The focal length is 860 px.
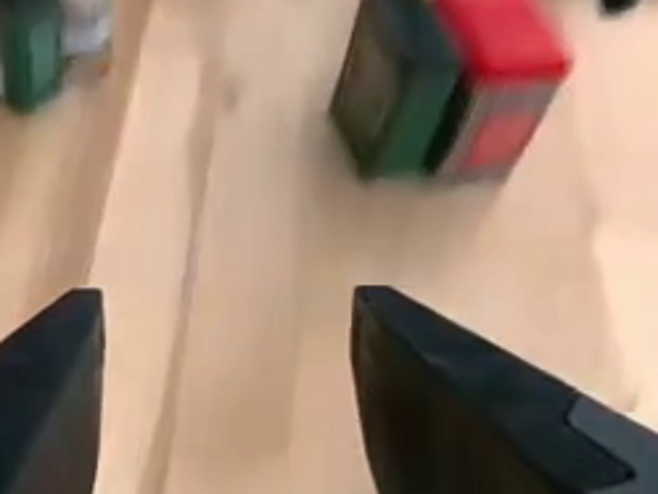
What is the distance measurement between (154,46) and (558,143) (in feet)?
0.734

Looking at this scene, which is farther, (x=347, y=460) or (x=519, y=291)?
(x=519, y=291)

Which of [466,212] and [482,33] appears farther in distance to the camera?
[466,212]

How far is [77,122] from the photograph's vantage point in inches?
16.88

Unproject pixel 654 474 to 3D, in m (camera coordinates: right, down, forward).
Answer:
(0.023, 0.016, 0.069)

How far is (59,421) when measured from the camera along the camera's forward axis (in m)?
0.075

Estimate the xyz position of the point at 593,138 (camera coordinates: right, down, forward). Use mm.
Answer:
(137, -59, 493)

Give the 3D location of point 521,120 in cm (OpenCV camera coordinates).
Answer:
(8.6, -5.9, 41.7)

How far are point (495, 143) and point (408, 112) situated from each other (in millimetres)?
50

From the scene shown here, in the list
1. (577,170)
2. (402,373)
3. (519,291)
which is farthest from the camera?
(577,170)

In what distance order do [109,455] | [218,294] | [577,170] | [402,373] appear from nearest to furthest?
[402,373] < [109,455] < [218,294] < [577,170]

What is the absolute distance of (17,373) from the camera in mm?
76

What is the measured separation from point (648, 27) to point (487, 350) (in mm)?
520

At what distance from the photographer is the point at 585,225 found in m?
0.453

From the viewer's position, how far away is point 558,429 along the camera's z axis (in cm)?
7.5

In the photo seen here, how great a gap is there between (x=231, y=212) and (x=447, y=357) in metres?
0.333

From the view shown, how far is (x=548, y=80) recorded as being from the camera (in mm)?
400

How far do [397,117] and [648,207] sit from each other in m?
0.146

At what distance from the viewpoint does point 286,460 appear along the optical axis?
0.349 metres

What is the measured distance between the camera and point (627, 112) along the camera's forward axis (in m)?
0.511

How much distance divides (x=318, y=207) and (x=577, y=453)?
0.358m

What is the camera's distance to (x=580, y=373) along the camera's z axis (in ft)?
1.321

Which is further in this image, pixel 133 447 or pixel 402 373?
pixel 133 447
